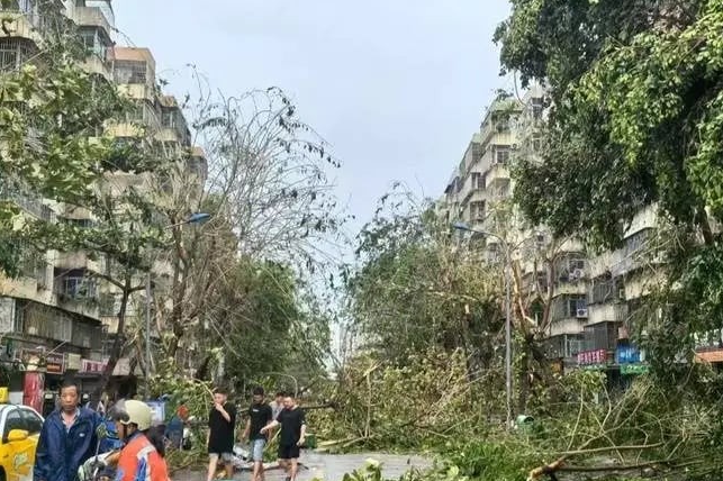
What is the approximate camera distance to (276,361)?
3194cm

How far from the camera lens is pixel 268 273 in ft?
84.4

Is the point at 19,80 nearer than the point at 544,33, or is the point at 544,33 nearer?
the point at 19,80

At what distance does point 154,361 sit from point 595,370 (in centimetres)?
1358

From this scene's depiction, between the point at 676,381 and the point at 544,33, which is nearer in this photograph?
the point at 544,33

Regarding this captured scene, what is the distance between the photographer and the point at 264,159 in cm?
2537

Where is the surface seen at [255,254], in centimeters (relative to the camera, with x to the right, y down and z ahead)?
(-296, 40, 2550)

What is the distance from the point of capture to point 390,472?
16.9 meters

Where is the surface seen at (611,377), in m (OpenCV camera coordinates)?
(14.43, 7.90, 52.25)

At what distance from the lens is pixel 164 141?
2703cm

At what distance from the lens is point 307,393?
26453 millimetres

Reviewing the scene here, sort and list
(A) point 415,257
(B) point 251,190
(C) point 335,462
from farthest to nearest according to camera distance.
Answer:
(A) point 415,257, (B) point 251,190, (C) point 335,462

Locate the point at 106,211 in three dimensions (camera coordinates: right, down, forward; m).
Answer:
(-6.83, -0.76, 24.46)

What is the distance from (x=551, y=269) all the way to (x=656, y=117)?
1803 cm

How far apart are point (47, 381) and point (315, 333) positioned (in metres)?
20.1

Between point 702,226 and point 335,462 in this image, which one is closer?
point 702,226

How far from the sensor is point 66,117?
16613mm

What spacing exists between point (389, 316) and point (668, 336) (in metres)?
18.7

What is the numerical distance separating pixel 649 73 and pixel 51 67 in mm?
8766

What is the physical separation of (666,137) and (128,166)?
634 inches

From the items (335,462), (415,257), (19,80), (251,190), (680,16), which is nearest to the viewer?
(19,80)

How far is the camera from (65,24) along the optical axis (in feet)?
58.7

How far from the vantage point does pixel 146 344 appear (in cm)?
2544
